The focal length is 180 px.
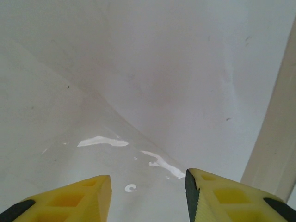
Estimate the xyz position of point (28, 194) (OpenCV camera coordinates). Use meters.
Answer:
(-0.088, 0.062, 0.134)

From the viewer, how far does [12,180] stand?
12.9 centimetres

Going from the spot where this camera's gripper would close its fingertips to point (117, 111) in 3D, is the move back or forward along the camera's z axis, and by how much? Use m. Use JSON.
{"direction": "forward", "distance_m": 0.032}

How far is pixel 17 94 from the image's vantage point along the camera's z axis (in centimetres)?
11.3

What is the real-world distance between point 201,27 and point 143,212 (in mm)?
151

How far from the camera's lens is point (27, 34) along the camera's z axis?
4.12 inches

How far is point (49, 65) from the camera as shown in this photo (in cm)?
11.1

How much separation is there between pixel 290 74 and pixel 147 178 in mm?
137

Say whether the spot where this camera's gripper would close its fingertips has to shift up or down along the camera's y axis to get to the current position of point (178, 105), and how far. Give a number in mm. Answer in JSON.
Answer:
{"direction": "up", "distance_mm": 39}

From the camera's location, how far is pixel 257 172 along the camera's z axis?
0.16 meters

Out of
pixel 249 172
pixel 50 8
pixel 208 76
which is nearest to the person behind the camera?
pixel 50 8

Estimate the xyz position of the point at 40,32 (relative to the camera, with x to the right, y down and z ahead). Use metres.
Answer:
(-0.061, -0.046, 0.105)

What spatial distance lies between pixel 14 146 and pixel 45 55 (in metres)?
0.07

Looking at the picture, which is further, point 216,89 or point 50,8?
point 216,89

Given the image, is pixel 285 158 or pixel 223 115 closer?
pixel 223 115

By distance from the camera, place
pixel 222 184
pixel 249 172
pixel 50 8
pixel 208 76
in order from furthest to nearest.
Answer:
1. pixel 249 172
2. pixel 208 76
3. pixel 50 8
4. pixel 222 184

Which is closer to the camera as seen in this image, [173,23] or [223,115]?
[173,23]

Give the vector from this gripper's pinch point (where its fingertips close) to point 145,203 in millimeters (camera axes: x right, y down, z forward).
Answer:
(-1, 43, 59)

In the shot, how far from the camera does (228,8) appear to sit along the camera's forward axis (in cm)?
11.7

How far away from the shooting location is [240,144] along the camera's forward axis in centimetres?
15.0

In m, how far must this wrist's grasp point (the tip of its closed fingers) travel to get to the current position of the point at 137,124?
0.05

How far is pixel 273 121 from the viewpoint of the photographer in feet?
0.49

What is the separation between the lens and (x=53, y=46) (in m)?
0.11

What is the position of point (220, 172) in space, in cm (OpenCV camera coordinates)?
(6.3, 5.2, 15.5)

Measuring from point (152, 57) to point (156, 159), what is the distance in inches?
3.01

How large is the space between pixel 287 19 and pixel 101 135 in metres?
0.15

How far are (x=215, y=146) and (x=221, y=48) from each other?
0.248 ft
